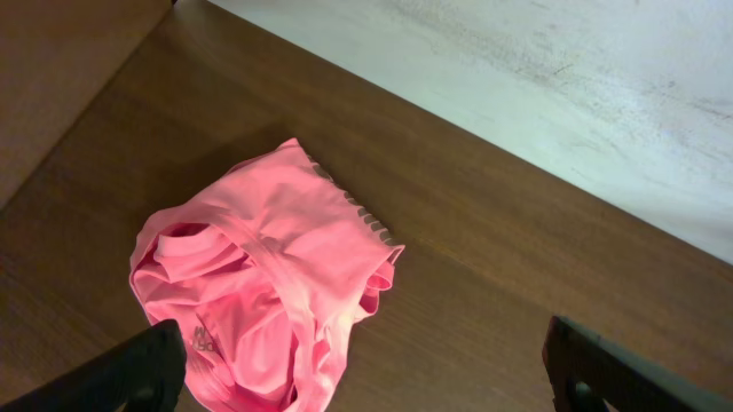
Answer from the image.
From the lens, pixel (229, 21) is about 44.4 centimetres away.
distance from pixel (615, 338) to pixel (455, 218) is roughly 21.3 centimetres
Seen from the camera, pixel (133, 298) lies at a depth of 35.6 centimetres.
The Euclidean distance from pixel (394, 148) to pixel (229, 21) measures 25.2 centimetres.
